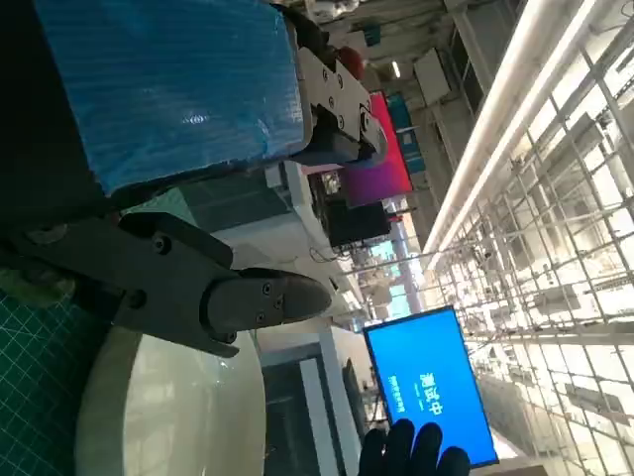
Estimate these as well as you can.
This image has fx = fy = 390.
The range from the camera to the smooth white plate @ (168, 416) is 0.3 m.
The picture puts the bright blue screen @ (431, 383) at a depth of 1.4 m.
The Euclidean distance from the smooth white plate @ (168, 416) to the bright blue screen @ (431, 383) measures 1.3 m.
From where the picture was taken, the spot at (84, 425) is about 0.2 m away.
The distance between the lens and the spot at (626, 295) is 3.5 m.
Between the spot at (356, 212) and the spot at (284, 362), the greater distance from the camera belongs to the spot at (356, 212).
